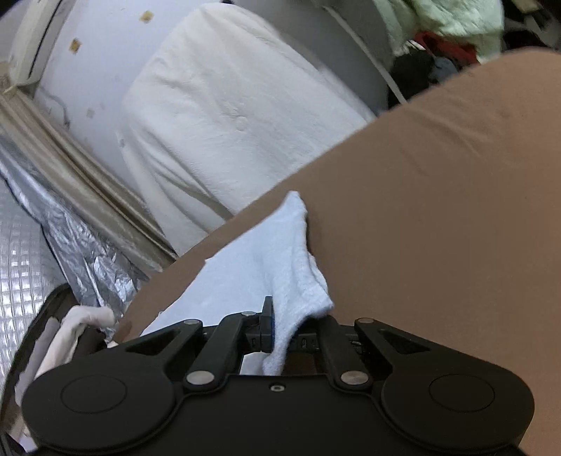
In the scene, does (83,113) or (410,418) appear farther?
(83,113)

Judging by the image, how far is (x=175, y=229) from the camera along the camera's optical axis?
899 mm

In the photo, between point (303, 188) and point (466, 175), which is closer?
point (466, 175)

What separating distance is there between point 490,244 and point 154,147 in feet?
2.73

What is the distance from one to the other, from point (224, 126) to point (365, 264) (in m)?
0.60

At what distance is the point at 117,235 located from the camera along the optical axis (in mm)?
1084

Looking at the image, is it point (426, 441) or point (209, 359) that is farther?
point (209, 359)

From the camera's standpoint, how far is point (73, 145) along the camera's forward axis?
3.291ft

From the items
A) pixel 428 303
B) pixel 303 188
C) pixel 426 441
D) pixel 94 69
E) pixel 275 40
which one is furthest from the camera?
pixel 94 69

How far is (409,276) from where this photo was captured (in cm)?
17.0

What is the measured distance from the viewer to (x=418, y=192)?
0.718 ft

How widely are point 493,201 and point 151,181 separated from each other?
0.92 m

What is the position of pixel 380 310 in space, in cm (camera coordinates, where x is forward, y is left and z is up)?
(16.9, -7.3, -4.3)

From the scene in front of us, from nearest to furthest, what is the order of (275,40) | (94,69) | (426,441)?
1. (426,441)
2. (275,40)
3. (94,69)

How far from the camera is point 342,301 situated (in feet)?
0.66

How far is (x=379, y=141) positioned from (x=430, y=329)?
30.4 cm

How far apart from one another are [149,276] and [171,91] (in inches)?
35.27

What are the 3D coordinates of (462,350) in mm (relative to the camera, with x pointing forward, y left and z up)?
(108, -101, -55)

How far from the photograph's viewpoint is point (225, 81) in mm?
611

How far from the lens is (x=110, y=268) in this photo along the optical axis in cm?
106.9

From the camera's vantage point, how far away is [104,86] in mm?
866

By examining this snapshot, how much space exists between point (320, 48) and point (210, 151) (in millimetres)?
490

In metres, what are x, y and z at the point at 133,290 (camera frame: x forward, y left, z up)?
(1.129, 0.686, -0.207)
